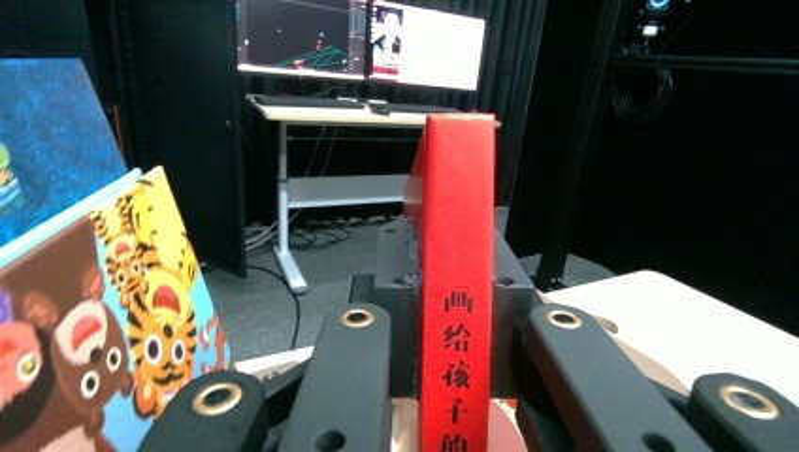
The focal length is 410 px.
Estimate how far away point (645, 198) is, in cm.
150.9
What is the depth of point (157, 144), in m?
1.54
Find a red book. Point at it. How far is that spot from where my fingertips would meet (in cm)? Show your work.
Where the fingertips would meet: pixel (434, 253), depth ≈ 11.4 cm
Red book: pixel (458, 274), depth ≈ 7.1 cm
Forward = object depth − fingertip depth = 7.1 − 11.4 = -4.3 cm
Right of the fingertips ≈ 0.1 cm
Down from the fingertips ≈ 0.1 cm
Straight-line distance = √(forward² + right² + down²) = √((-4.3)² + 0.1² + 0.1²) = 4.3 cm
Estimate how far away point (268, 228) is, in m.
2.19
